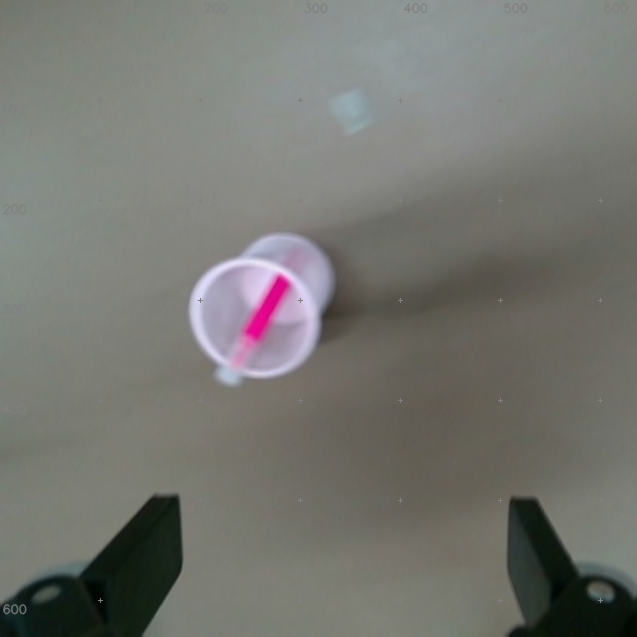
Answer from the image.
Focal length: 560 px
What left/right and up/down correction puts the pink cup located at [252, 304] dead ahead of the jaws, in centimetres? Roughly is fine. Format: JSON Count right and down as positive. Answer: {"right_cm": -10, "down_cm": -3}
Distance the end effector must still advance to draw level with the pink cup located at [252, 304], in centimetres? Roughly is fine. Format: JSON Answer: {"value_cm": 32}
